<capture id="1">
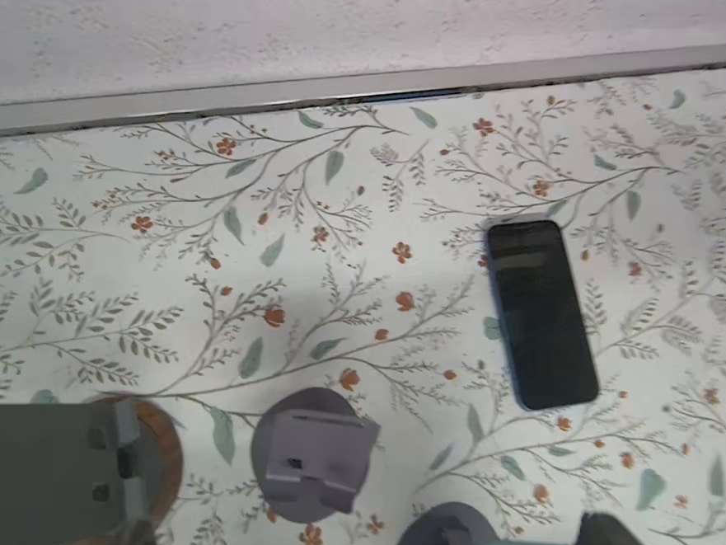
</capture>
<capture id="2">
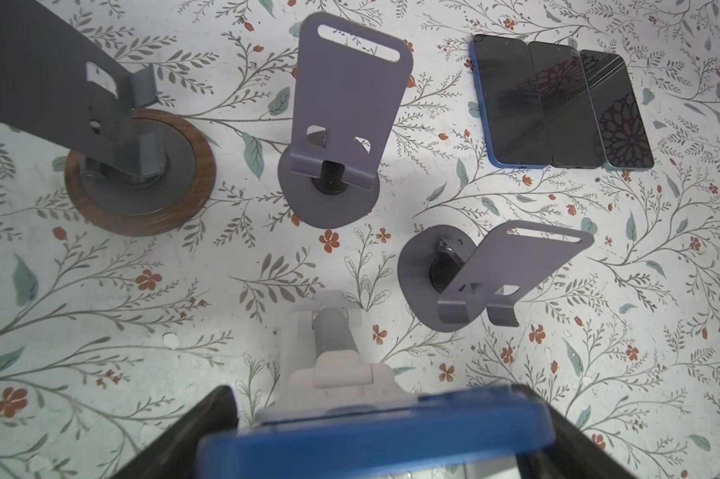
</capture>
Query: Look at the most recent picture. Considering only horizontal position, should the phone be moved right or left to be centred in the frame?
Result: left
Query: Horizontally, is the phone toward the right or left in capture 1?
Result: right
